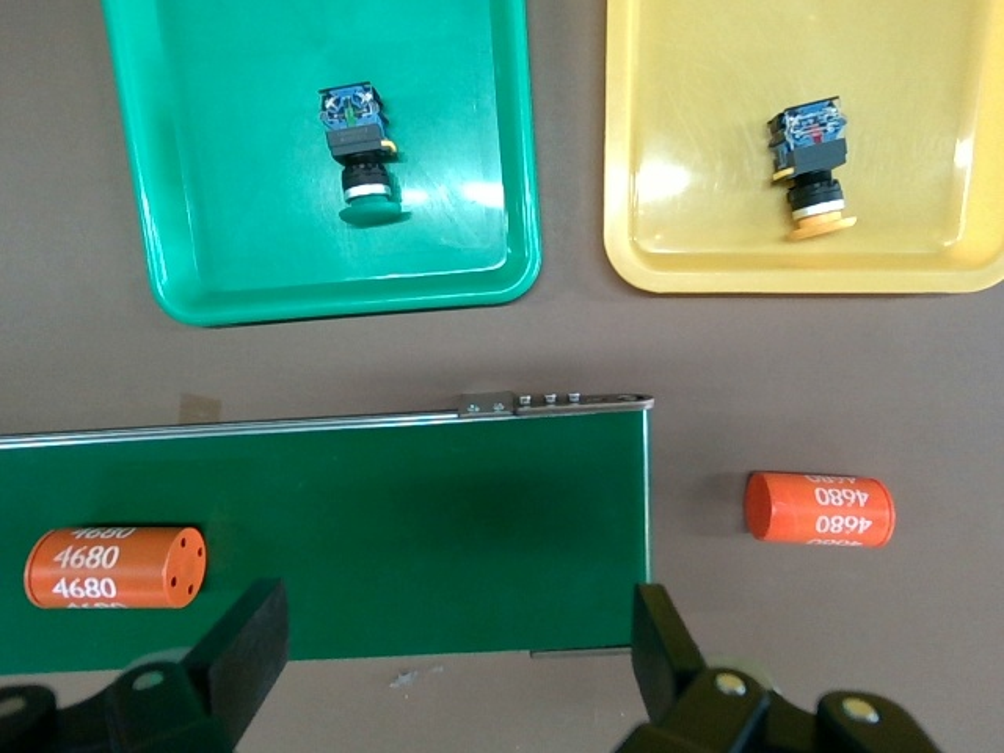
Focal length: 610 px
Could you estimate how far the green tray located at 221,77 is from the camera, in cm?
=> 39.1 cm
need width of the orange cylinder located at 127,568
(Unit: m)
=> 0.045 m
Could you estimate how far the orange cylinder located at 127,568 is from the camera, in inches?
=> 13.6 in
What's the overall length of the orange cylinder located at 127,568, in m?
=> 0.100 m
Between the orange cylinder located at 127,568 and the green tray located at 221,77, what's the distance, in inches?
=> 12.2 in
